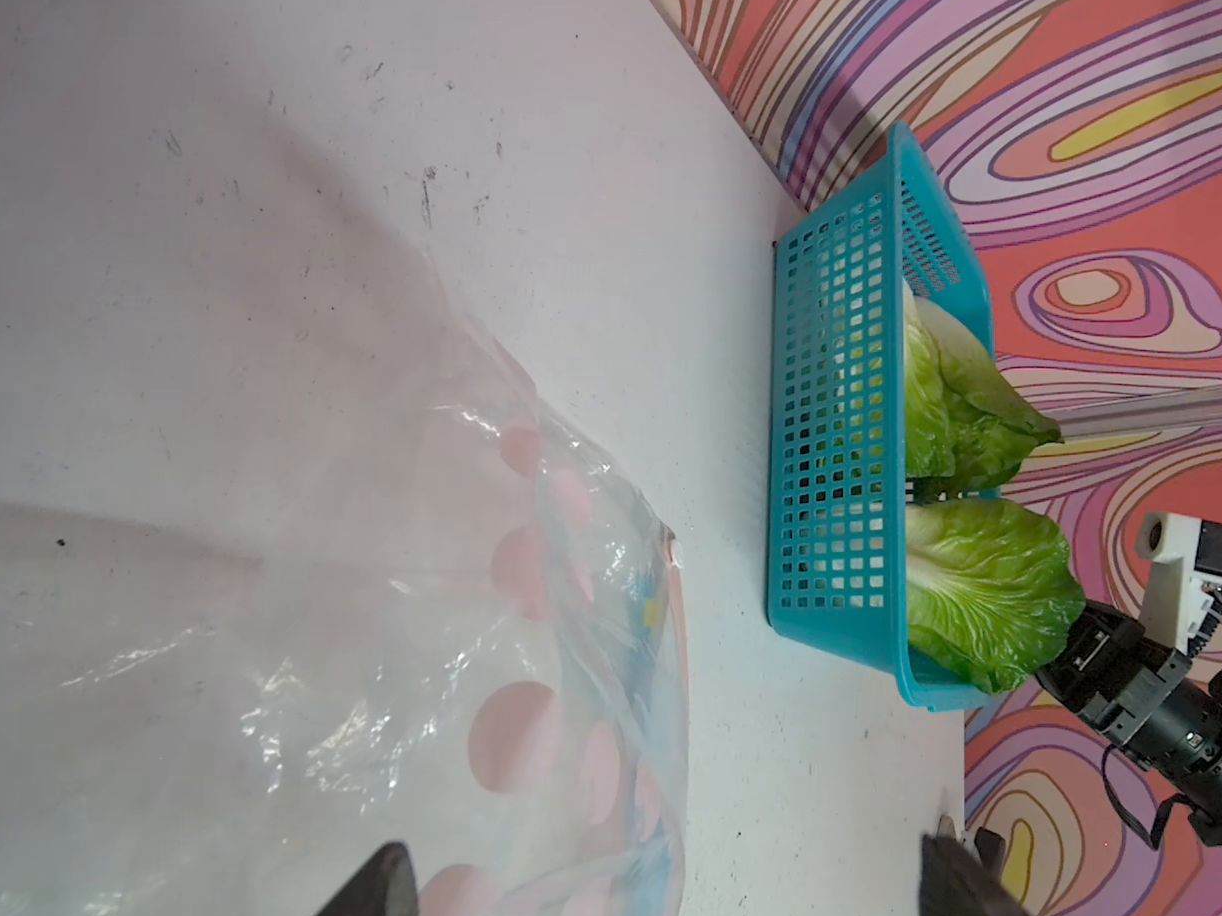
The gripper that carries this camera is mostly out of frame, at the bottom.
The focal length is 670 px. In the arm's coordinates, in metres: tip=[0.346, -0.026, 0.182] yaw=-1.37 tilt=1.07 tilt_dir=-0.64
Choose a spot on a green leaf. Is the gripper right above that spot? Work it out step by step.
Green leaf: pixel (992, 584)
Going straight down, the gripper lands at: (204, 749)
Error right in the picture ~ 0.414 m
Error up in the picture ~ 0.053 m
Picture right, in the arm's axes = (cos(yaw), sin(yaw)) = (cos(-1.37), sin(-1.37)) = (0.199, -0.980)
Picture up, in the arm's axes = (-sin(yaw), cos(yaw)) = (0.980, 0.199)
Move = error right * picture right + error up * picture up = 0.414 * (0.199, -0.980) + 0.053 * (0.980, 0.199) = (0.134, -0.395) m
New position = tip + move = (0.346, -0.026) + (0.134, -0.395) = (0.480, -0.421) m
Distance to move = sqrt(0.134**2 + (-0.395)**2) = 0.417 m
Lined up (within 0.02 m)? 0.417 >= 0.02, so no
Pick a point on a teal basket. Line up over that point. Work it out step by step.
Teal basket: pixel (878, 239)
Going straight down, the gripper lands at: (204, 749)
Error right in the picture ~ 0.321 m
Error up in the picture ~ 0.257 m
Picture right, in the arm's axes = (cos(yaw), sin(yaw)) = (cos(-1.37), sin(-1.37)) = (0.199, -0.980)
Picture up, in the arm's axes = (-sin(yaw), cos(yaw)) = (0.980, 0.199)
Move = error right * picture right + error up * picture up = 0.321 * (0.199, -0.980) + 0.257 * (0.980, 0.199) = (0.316, -0.263) m
New position = tip + move = (0.346, -0.026) + (0.316, -0.263) = (0.662, -0.289) m
Distance to move = sqrt(0.316**2 + (-0.263)**2) = 0.411 m
Lined up already (within 0.02 m)? 0.411 >= 0.02, so no
